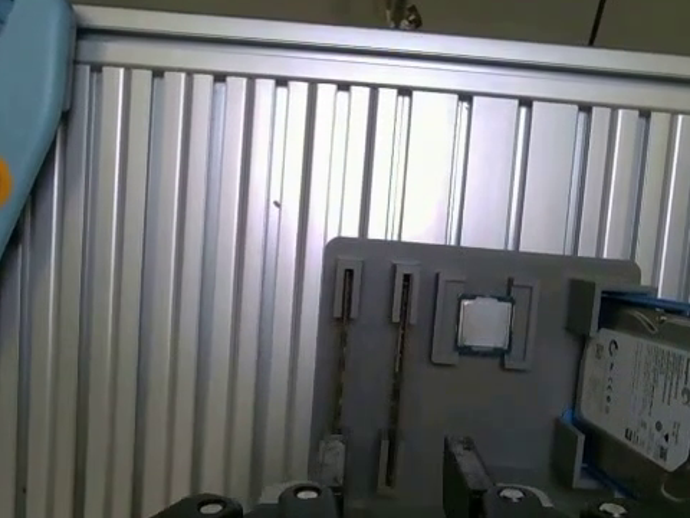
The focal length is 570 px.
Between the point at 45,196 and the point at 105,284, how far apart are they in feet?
0.23

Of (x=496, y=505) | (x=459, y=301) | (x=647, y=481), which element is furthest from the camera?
(x=459, y=301)

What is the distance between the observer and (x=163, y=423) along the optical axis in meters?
0.38

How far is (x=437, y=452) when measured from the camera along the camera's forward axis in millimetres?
367

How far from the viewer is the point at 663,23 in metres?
1.07

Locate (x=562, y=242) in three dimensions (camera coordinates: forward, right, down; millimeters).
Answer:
(372, 143, -11)

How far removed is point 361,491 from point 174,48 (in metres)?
0.31

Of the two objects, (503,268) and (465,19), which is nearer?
(503,268)

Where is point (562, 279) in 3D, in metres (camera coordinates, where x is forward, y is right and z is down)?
(0.365, 0.141, 0.014)

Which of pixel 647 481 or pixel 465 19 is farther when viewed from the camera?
pixel 465 19

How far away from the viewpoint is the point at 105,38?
374 millimetres

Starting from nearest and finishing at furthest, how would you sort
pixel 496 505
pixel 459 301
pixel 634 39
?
pixel 496 505 < pixel 459 301 < pixel 634 39

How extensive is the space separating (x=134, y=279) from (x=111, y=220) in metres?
0.04

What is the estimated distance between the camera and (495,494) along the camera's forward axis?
11.4cm

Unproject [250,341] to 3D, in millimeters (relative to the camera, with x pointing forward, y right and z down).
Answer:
(376, -63, 55)

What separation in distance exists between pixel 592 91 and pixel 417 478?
278mm

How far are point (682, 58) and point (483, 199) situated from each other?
157 mm

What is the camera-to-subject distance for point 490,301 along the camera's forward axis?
355 millimetres

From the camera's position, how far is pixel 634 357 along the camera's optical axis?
29.8cm

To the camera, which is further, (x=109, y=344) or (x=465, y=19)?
(x=465, y=19)

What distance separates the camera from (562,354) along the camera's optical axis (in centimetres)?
36.5

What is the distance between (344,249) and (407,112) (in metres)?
0.10

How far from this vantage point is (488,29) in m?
1.07
